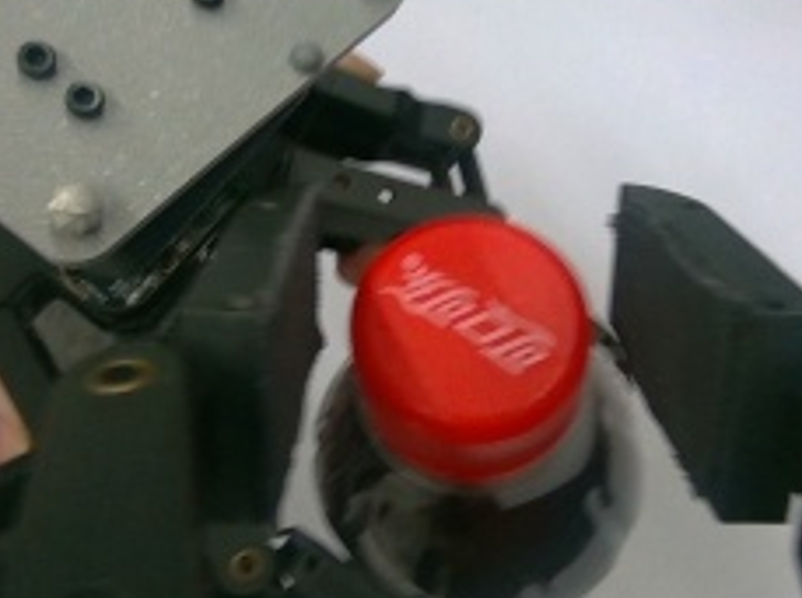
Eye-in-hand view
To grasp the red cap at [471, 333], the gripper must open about 26mm.
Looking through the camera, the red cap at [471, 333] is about 87mm away.
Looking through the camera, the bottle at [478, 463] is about 84mm away.
